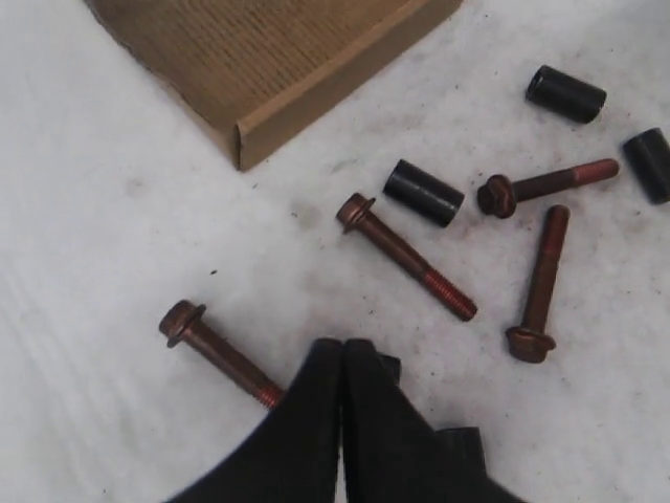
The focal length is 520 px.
(1) I need the depth offset of the surface at x=442, y=26 relative to the surface at x=142, y=432, please.
Solution: 0.076 metres
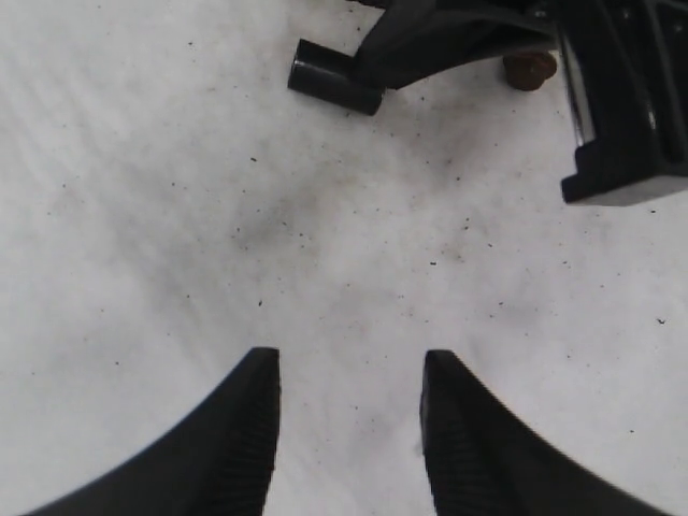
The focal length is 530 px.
(2) I need the depth offset of the surface at x=439, y=188 relative to the surface at x=622, y=122, please.
Solution: 0.114 metres
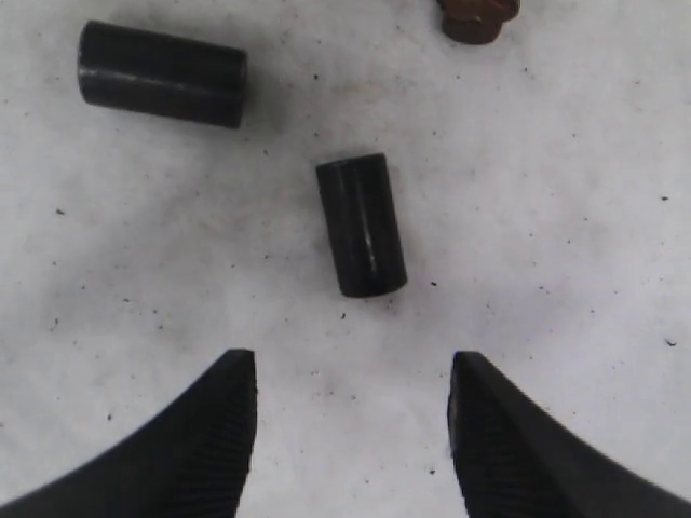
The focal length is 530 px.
(3) I need the depth offset of the surface at x=435, y=337 relative to the surface at x=247, y=369, please.
Solution: 0.046 metres
